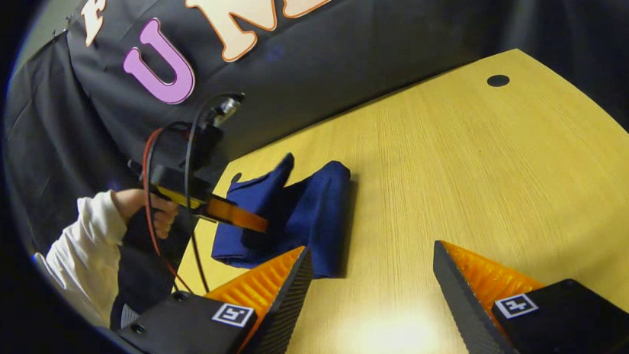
Input: Which would the camera see as farther away: point (226, 136) or point (420, 200)?
1) point (226, 136)
2) point (420, 200)
Output: 1
Input: Point (327, 127) from point (226, 136), distance?
1) 177 millimeters
2) 388 millimeters
Output: 2
Input: If I'm looking through this camera, how far away is point (456, 172)?
1) 215 millimeters
2) 130 millimeters
3) 78 millimeters
4) 357 millimeters
Output: 4
